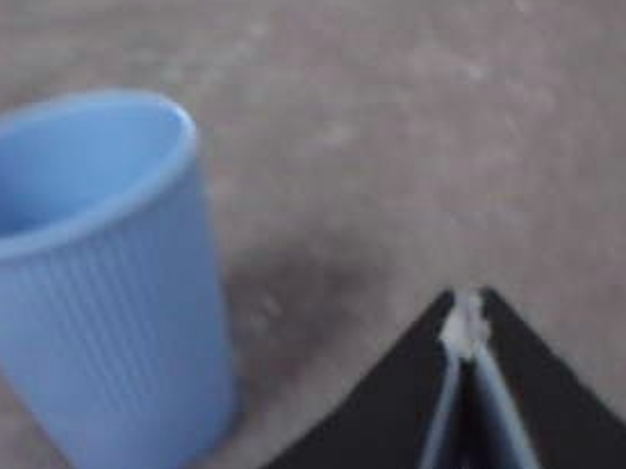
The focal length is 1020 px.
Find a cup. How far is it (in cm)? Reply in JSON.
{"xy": [87, 278], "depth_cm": 27.6}
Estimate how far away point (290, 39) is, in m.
0.599
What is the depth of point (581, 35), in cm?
54.9
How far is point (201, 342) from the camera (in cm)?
31.3
